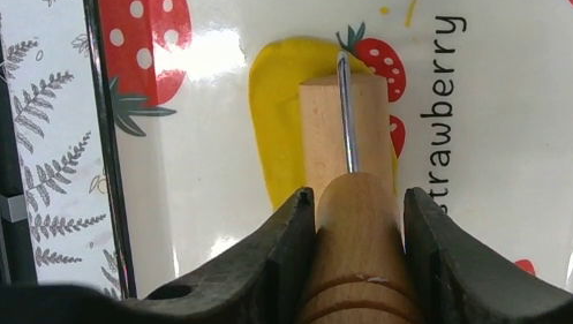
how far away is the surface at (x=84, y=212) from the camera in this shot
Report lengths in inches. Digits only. 10.7
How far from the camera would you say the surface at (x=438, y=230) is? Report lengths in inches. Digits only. 4.1
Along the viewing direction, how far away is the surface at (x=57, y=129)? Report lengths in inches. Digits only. 10.2
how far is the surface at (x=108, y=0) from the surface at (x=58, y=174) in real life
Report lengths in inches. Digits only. 3.6
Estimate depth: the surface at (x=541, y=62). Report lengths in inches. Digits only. 9.4
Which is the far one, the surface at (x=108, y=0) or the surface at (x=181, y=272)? surface at (x=181, y=272)
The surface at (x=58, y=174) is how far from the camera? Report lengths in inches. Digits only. 10.4
